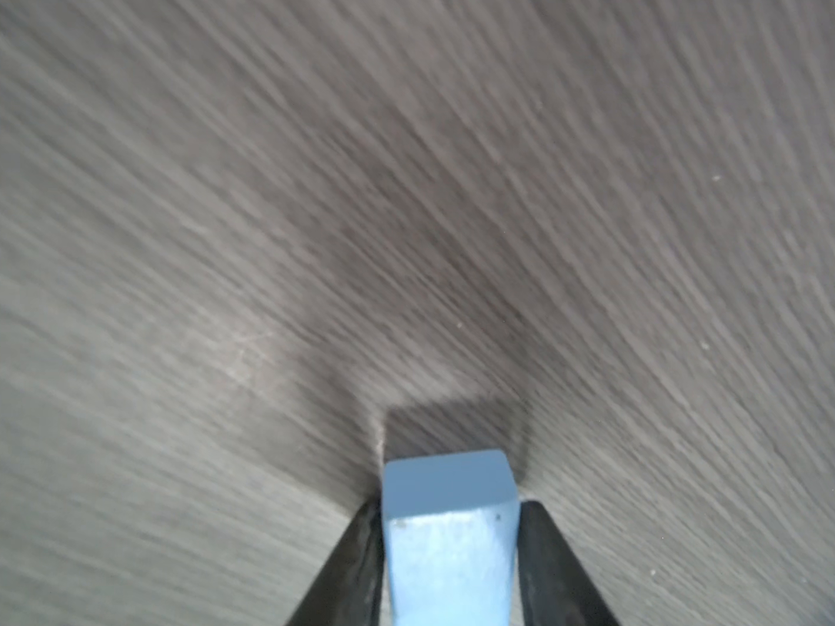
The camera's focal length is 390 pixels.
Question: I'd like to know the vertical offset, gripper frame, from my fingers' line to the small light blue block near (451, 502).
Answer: Up 1.9cm

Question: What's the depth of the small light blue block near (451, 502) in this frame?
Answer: 7.9cm

